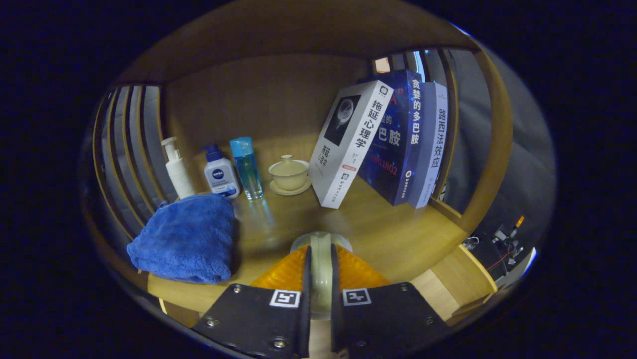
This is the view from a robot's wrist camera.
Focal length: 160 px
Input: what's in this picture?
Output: A gripper's fisheye view of a wooden shelf holding some bottles, a lidded cup, a folded cloth and a few books.
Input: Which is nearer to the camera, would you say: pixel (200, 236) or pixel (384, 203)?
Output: Pixel (200, 236).
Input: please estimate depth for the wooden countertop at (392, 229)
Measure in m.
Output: 0.225 m.
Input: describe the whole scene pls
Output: The camera looks into a wooden shelf unit with slatted sides, with a black and orange gripper at the bottom of the frame. A blue cloth and three bottles are on the left, a pale lidded cup is near the middle, and books with Chinese titles stand on the right. The edges of the fisheye image are dark.
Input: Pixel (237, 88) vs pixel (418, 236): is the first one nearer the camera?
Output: Nope.
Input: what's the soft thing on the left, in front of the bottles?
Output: a folded blue towel
